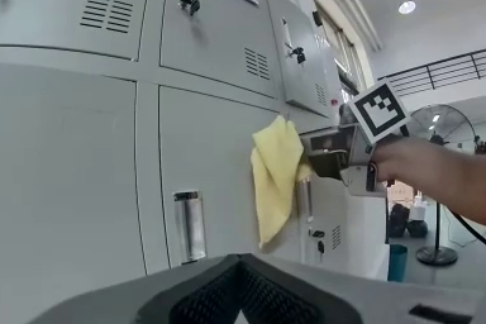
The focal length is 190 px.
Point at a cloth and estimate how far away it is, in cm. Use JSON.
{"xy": [274, 174], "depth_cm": 27.8}
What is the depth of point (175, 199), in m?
0.242
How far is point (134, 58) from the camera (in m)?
0.224
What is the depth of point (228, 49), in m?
0.337
